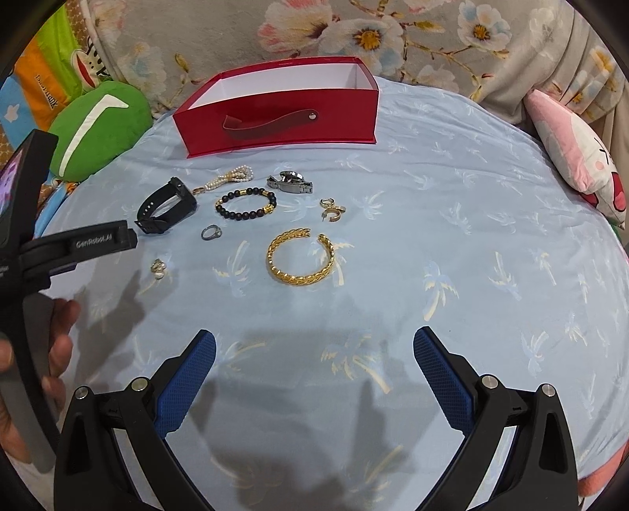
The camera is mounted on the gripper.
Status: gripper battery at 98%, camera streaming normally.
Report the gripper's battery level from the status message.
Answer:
98%
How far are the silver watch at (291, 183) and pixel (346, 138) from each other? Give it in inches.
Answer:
6
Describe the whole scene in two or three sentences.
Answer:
Several pieces of jewellery and wrist wear are spread out on a pale blue sheet with a leafy pattern, in front of a red box with a white interior. Colourful cushions and a floral fabric are behind them. Black gripper jaws with blue pads reach in from the bottom, and a hand holds a dark device at the left.
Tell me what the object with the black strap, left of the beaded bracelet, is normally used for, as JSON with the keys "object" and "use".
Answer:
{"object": "black wristwatch or fitness band", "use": "worn on the wrist to tell the time or track activity"}
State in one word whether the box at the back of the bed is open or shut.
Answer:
Open
